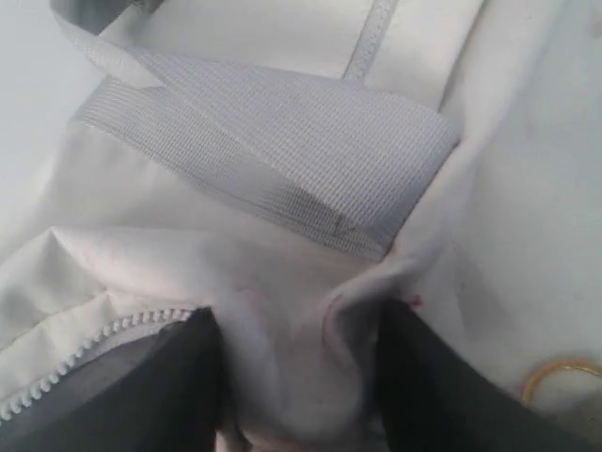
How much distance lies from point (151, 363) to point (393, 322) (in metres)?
0.055

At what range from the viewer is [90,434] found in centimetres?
6.2

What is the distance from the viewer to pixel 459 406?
0.075 metres

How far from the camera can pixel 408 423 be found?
0.100 meters

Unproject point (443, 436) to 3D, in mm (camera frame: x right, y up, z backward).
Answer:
(25, -40, -81)

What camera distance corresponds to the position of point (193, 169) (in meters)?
0.153

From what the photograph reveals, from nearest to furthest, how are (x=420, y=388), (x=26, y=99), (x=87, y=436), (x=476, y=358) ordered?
(x=87, y=436) → (x=420, y=388) → (x=476, y=358) → (x=26, y=99)

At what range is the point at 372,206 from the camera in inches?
4.59

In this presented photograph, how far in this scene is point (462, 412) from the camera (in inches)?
2.90

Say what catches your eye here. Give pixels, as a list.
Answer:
- grey webbing strap (281,159)

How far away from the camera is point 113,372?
129 mm

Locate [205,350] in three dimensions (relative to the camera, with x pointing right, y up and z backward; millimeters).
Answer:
(-20, -30, -97)

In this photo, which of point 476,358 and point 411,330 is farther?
point 476,358

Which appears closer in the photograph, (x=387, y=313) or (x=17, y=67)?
(x=387, y=313)

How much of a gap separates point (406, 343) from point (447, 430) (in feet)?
0.074

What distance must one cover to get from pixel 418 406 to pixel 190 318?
0.166 feet

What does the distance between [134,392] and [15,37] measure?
21.8cm

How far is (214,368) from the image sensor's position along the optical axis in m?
0.108
